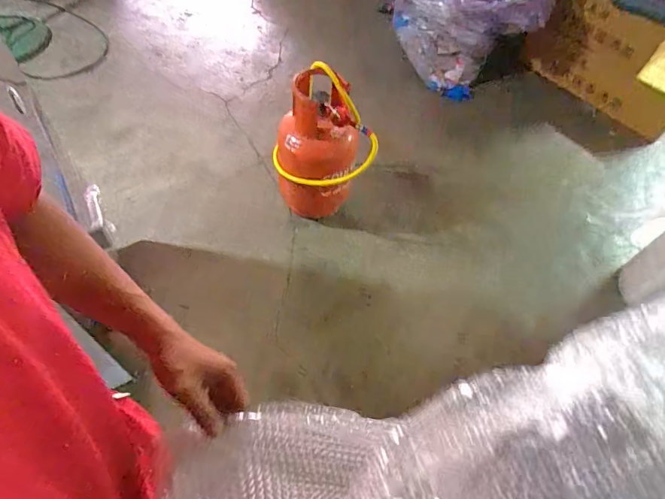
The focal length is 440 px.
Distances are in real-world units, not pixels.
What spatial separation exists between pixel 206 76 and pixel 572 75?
5.937ft

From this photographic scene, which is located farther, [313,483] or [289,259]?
[289,259]

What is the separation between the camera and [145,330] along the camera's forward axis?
0.459 metres

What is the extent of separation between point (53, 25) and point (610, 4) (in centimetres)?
264.4

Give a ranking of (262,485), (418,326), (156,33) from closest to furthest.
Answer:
(262,485) → (418,326) → (156,33)

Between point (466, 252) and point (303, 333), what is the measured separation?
0.682 m

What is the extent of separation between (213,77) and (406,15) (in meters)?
0.989

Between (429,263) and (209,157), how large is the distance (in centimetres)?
104.6

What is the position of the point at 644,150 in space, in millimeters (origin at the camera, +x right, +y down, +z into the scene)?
(1482, -470, 2092)

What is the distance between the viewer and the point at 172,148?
1.975 m

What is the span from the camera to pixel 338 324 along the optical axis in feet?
5.338

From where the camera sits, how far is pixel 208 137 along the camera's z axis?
78.86 inches

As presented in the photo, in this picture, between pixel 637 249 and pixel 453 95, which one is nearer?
pixel 637 249

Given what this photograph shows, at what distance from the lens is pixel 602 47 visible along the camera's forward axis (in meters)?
2.101

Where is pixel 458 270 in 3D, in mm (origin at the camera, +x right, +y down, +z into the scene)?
(477, 78, 1667)

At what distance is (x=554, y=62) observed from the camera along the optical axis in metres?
2.151

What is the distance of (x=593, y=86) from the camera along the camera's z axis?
2192 mm

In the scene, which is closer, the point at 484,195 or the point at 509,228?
the point at 509,228

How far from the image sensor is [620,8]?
6.597 feet

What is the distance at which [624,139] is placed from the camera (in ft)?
7.761

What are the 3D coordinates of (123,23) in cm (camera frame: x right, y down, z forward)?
(-104.4, -113.0, 220.1)

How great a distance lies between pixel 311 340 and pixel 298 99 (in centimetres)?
84.7

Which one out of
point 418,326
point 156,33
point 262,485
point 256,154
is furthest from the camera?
point 156,33
